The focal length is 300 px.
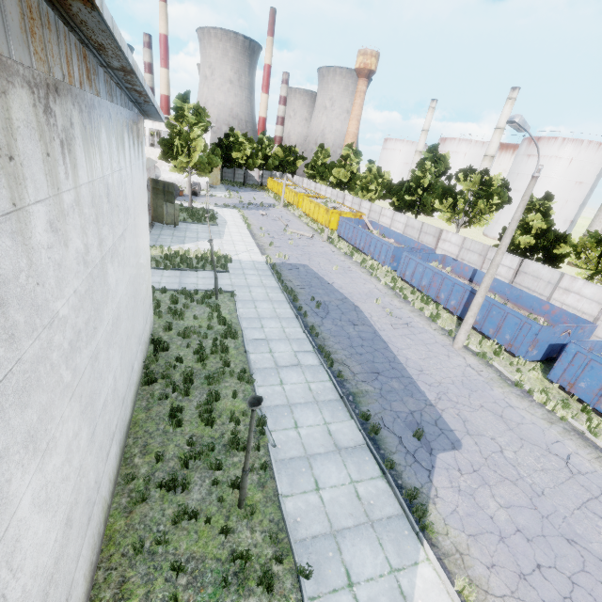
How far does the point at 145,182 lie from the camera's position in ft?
34.0

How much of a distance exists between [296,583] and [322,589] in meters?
0.52

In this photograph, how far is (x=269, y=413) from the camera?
9.88m

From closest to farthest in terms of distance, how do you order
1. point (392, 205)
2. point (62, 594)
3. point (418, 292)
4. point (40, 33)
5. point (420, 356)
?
1. point (40, 33)
2. point (62, 594)
3. point (420, 356)
4. point (418, 292)
5. point (392, 205)

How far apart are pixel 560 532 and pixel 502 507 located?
1.37 meters

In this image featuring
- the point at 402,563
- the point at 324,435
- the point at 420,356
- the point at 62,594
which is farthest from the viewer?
the point at 420,356

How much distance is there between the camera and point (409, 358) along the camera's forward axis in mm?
14273

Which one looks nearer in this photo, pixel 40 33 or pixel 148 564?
pixel 40 33

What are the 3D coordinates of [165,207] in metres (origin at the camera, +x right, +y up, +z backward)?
(-12.27, 8.45, -27.17)

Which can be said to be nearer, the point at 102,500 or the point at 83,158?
the point at 83,158

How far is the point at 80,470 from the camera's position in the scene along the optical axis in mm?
4820

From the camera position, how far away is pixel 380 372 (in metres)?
12.9

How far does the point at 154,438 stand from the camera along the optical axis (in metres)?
8.38

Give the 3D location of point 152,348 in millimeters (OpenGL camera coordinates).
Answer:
(-5829, -1869, -11844)

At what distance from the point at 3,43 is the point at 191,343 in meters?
10.8

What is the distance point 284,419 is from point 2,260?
845 cm

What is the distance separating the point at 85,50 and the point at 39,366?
4.84 metres

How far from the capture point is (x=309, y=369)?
12.3 meters

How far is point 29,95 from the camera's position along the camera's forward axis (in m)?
3.18

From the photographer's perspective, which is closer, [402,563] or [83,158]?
[83,158]

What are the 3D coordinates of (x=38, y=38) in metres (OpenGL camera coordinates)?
(-2.90, 2.90, -3.32)

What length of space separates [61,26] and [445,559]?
1179 cm

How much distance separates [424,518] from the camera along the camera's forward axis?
7.60m
